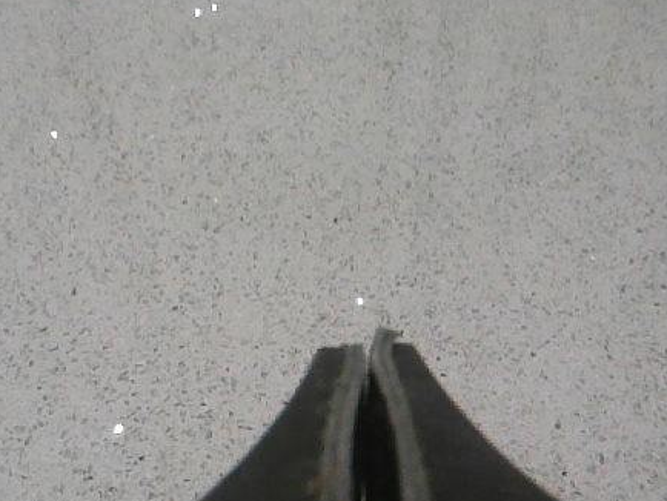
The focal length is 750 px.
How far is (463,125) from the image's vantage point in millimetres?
420

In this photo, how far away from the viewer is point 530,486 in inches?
3.08

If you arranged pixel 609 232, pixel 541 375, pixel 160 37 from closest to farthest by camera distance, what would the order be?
pixel 541 375
pixel 609 232
pixel 160 37

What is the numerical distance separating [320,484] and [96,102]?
403 mm

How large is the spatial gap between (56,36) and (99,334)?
0.768 ft

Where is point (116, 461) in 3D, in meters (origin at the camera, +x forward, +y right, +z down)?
(0.304, -0.085, 0.082)

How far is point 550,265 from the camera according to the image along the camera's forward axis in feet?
1.169

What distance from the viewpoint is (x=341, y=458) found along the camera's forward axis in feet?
0.285

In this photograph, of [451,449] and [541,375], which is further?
[541,375]

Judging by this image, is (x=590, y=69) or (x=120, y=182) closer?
(x=120, y=182)

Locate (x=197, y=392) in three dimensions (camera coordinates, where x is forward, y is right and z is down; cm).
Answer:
(32.1, -5.7, 5.9)

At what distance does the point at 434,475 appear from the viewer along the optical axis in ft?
0.261

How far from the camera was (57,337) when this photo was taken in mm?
341

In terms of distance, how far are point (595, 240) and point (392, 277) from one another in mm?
103

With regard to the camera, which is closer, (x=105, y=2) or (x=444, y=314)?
(x=444, y=314)

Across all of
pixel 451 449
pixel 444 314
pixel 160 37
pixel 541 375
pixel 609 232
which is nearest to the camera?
pixel 451 449

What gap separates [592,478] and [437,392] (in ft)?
0.723

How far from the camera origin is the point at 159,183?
1.308 feet

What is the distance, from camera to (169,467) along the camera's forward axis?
30.2 centimetres

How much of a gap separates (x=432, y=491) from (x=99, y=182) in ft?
1.167

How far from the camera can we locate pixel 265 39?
0.475m

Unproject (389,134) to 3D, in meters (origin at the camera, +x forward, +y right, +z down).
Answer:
(0.417, 0.031, -0.065)

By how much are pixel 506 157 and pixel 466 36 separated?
0.364 feet
